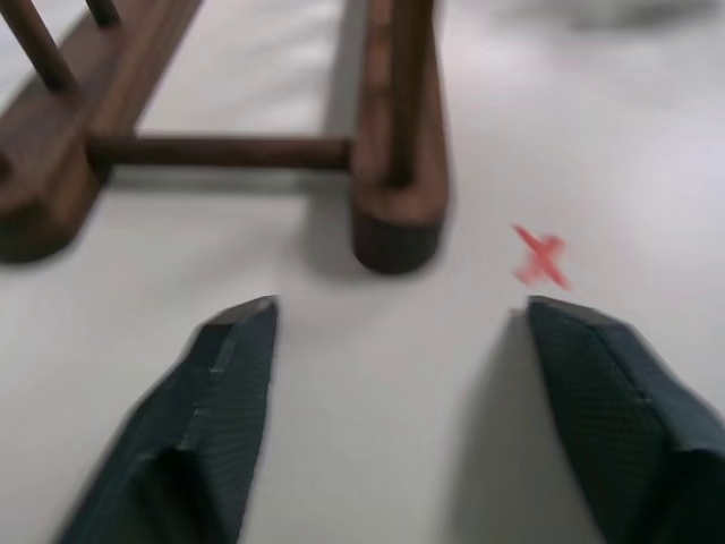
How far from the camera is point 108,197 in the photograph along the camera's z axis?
0.13m

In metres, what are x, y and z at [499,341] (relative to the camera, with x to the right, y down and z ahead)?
(0.031, 0.015, 0.102)

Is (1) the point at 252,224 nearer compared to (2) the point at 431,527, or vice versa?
(2) the point at 431,527

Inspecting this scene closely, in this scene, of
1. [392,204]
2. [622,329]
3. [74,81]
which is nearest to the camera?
[622,329]

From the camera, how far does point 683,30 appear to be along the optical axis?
17.8 cm

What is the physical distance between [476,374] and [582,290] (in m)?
0.04

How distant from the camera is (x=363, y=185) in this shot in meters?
0.10

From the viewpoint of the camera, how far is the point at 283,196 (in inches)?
4.89

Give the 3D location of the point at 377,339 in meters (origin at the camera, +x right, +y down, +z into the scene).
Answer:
(0.004, 0.015, 0.101)

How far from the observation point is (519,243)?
0.12 m

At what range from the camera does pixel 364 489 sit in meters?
0.08

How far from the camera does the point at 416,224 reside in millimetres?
100

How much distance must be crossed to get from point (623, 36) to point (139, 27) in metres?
0.18

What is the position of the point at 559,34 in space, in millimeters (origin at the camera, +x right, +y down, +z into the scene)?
(78, -96, 175)

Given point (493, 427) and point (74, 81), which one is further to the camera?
point (74, 81)

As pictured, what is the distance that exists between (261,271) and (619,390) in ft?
0.26

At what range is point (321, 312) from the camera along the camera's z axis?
104mm

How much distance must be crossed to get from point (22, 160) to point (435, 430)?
0.12 metres

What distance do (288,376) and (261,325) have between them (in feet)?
0.04

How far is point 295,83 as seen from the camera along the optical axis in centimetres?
15.9

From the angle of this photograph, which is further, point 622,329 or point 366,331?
point 366,331

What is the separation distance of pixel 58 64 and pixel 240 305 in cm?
9.8

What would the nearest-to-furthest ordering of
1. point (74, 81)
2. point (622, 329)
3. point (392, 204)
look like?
point (622, 329), point (392, 204), point (74, 81)
